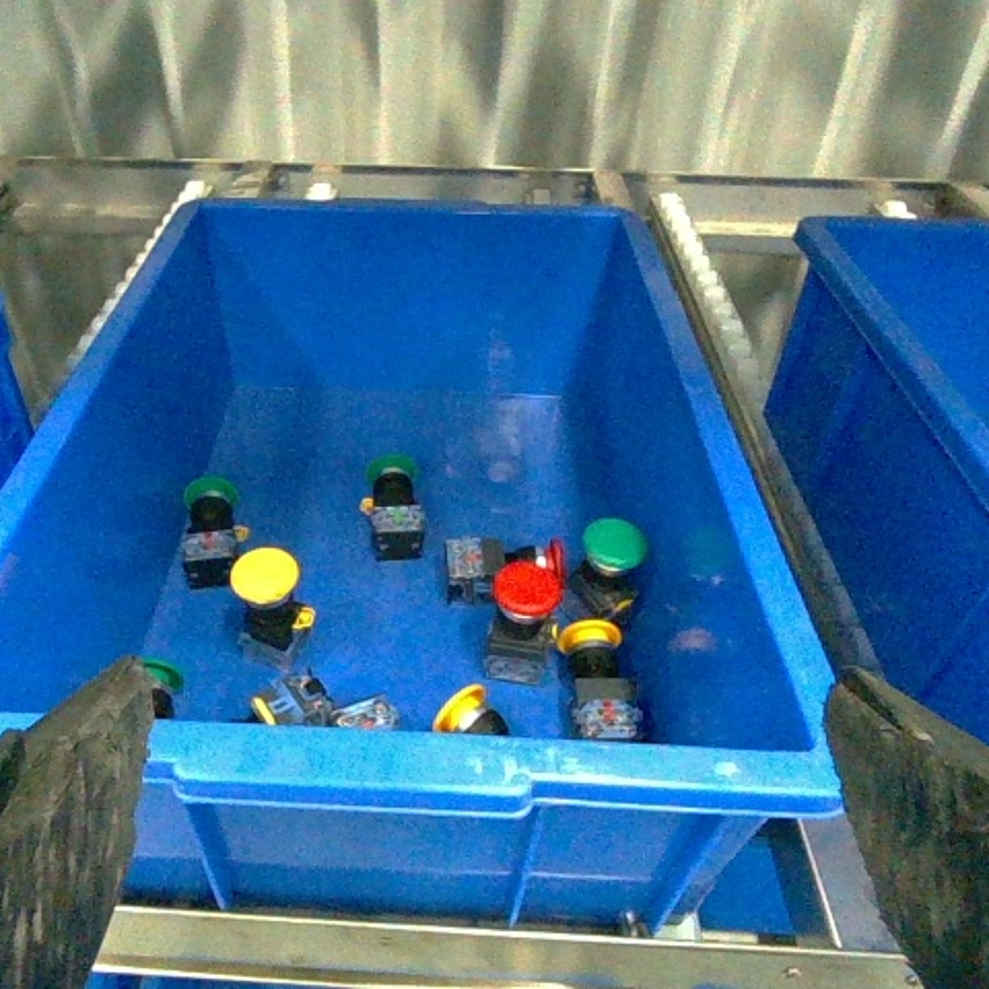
Is the red button at x=528, y=590 left or right of the gripper, and by how much? (in millimeters)
right 66
200 mm forward along the gripper axis — would that still leave it short of the red button at x=528, y=590? (Y/N)
Y.
For the yellow button at x=264, y=575, what's the left/right correction for the gripper? (in millimeters)
left 94
